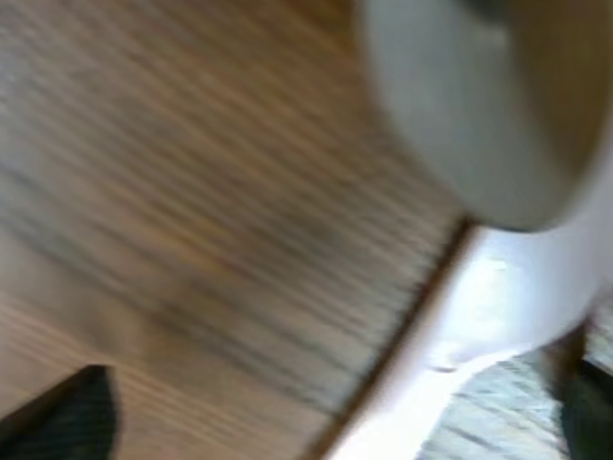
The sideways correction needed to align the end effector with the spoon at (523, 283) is 2.9 cm to the right.
